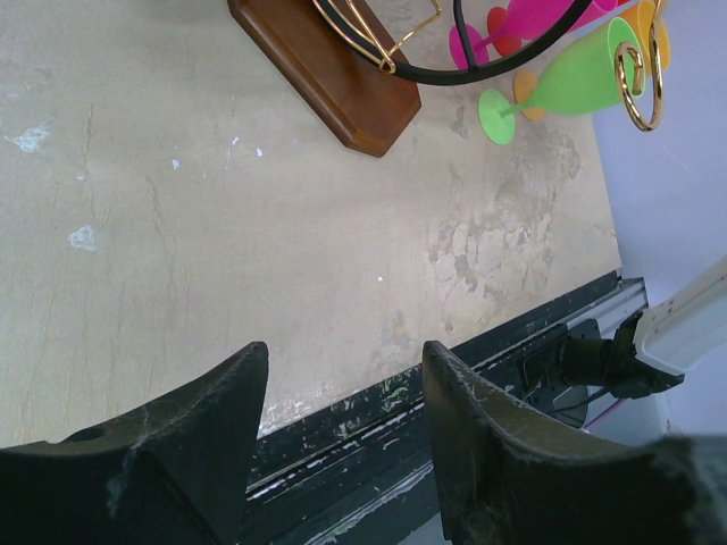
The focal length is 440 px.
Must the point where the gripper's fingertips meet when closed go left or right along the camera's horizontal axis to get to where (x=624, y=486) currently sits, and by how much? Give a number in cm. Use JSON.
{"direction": "right", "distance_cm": 3.2}

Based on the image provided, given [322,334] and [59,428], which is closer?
[59,428]

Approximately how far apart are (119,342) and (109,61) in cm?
20.0

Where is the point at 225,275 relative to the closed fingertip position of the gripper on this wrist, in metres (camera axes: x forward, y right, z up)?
(0.202, -0.106, 0.026)

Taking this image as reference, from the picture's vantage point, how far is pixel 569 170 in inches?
26.96

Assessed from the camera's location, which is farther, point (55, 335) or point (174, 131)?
point (174, 131)

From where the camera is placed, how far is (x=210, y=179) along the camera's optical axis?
349 mm

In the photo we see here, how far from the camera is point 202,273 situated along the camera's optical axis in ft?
1.11

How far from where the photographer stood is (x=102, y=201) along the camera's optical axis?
30.3 cm

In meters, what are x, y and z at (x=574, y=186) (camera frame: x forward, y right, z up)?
(0.688, 0.321, 0.140)

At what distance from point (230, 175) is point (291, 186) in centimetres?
5.5

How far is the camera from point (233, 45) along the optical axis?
37.1cm

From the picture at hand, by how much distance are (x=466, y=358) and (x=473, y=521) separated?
1.441ft

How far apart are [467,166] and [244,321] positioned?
33.3 centimetres

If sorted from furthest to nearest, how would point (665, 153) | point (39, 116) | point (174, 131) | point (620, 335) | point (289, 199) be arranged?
1. point (665, 153)
2. point (620, 335)
3. point (289, 199)
4. point (174, 131)
5. point (39, 116)

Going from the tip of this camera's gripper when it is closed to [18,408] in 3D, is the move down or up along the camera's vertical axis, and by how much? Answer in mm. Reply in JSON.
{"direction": "down", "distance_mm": 56}

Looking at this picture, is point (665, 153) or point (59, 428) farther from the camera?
point (665, 153)

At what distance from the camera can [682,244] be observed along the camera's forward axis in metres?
0.72

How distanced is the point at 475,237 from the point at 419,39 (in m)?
0.24

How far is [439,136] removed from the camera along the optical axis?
51.3cm

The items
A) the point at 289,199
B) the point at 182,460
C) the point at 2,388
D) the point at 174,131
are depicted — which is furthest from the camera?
the point at 289,199

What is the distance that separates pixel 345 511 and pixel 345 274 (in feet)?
0.70

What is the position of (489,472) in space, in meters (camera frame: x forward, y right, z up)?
(0.072, 0.020, -0.032)

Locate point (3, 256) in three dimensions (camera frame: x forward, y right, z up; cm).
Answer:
(26.8, -22.5, 1.3)

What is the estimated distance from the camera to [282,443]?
367 millimetres

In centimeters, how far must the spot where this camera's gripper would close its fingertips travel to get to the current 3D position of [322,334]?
25.3

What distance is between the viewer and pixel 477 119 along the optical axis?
558mm
